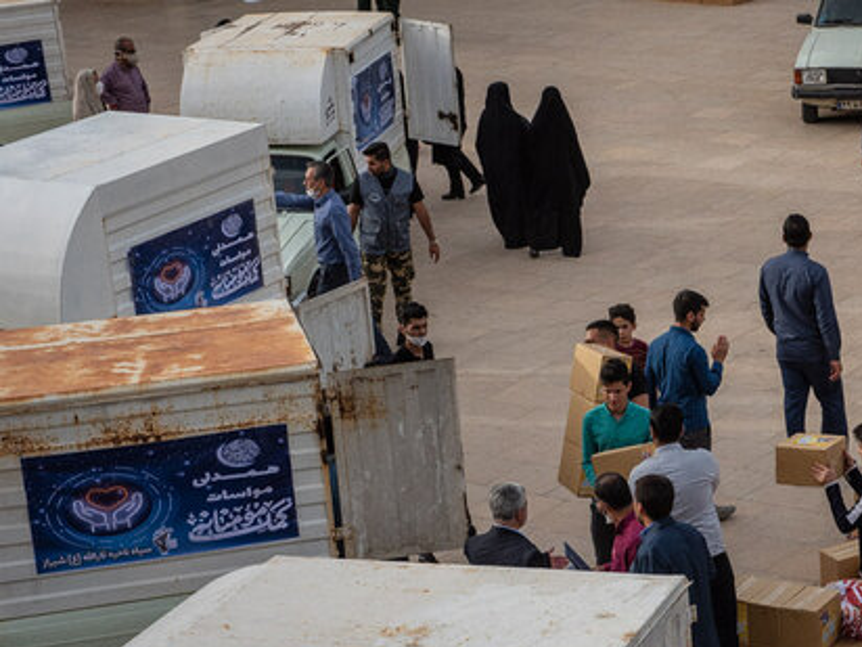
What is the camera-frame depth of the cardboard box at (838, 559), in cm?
1033.6
